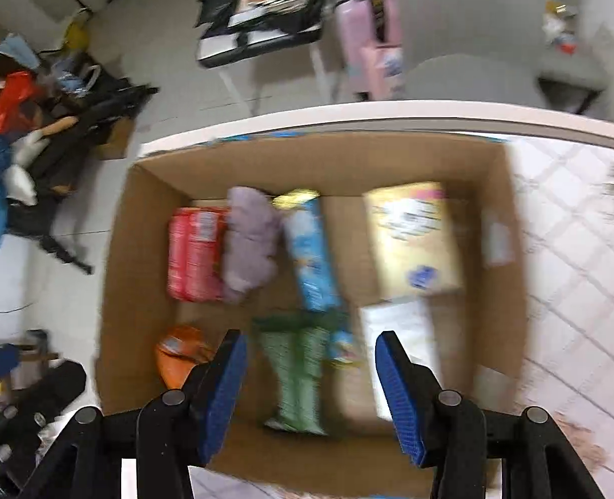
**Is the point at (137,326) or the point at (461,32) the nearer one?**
the point at (137,326)

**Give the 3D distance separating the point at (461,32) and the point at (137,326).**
859 mm

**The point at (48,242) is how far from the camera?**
1146 mm

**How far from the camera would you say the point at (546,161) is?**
268 mm

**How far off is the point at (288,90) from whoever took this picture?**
1237 mm

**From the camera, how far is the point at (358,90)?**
1020 mm

